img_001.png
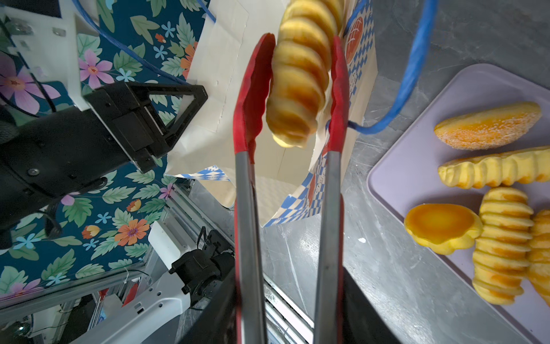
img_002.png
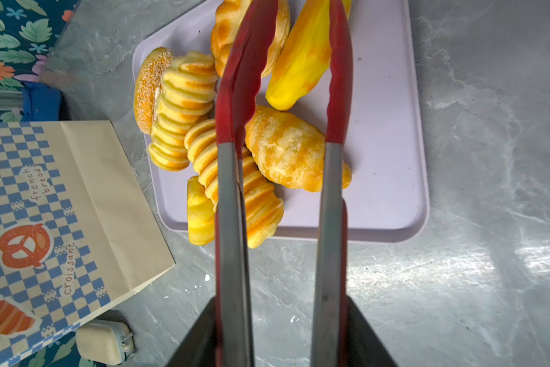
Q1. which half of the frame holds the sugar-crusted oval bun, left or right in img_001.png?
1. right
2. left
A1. 1

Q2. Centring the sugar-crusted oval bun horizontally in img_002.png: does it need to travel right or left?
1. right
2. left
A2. 1

